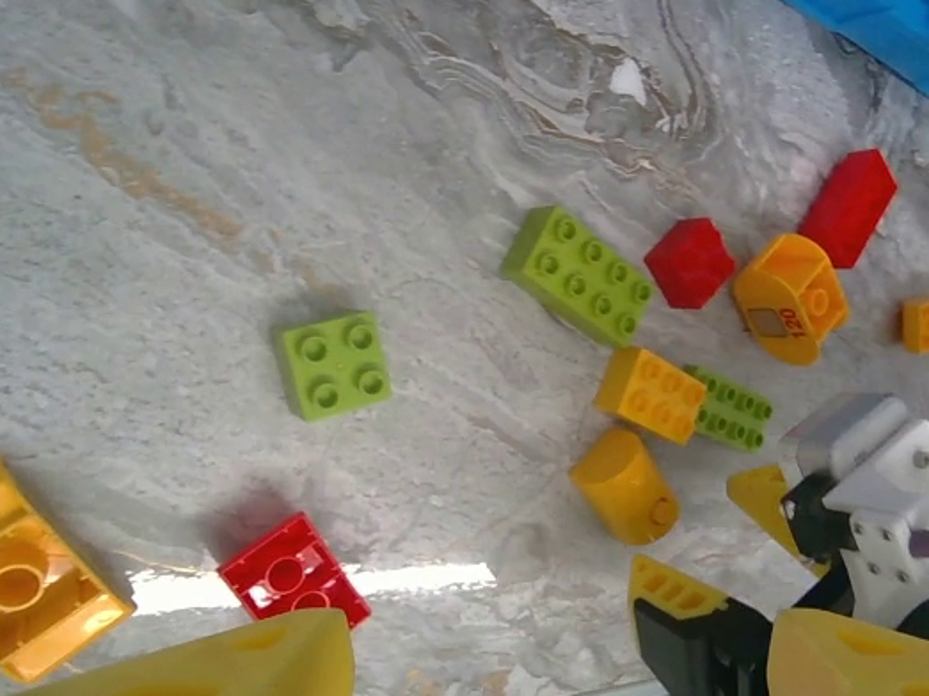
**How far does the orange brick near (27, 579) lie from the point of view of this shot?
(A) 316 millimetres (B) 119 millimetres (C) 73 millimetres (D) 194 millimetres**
D

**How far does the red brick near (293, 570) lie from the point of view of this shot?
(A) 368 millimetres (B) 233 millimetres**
B

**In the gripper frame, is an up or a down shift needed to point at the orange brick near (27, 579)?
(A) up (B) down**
B

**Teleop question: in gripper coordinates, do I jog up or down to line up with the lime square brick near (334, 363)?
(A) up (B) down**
B

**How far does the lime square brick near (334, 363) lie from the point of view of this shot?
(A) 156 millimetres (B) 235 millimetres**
B

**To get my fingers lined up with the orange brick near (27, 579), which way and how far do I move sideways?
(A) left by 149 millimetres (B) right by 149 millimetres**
A

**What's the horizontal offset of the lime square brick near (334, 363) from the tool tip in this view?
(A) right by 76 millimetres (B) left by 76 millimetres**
B

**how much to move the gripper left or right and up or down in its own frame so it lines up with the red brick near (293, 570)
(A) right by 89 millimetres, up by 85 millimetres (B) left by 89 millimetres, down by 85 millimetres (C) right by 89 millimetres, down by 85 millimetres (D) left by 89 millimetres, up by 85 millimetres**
B

